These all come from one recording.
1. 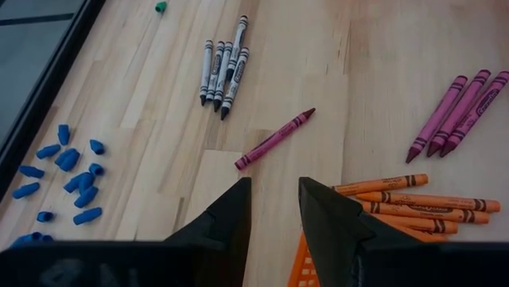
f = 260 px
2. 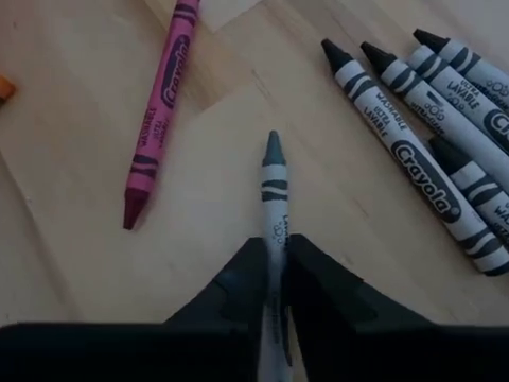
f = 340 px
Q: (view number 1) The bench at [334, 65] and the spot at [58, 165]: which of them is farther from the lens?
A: The spot at [58, 165]
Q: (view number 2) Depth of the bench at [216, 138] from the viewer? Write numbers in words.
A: Twelve centimetres
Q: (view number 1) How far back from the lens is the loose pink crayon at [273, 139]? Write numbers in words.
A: Twenty-four centimetres
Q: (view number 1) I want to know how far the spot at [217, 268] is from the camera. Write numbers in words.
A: Five centimetres
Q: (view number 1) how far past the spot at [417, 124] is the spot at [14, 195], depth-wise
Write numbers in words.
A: Seven centimetres
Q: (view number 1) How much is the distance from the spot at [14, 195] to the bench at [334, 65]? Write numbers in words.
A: Thirty-eight centimetres
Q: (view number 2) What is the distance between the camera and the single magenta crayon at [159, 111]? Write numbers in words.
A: Twelve centimetres
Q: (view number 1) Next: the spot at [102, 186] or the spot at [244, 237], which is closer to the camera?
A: The spot at [244, 237]
